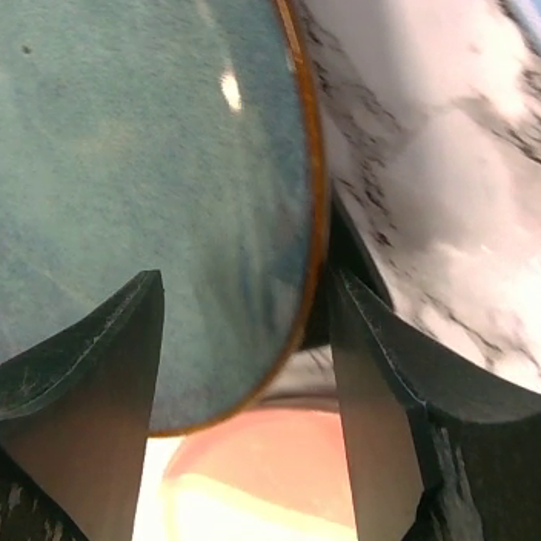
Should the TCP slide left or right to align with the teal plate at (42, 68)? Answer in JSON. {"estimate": "left"}
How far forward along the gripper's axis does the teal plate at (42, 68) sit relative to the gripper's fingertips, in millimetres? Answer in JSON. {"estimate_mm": 57}
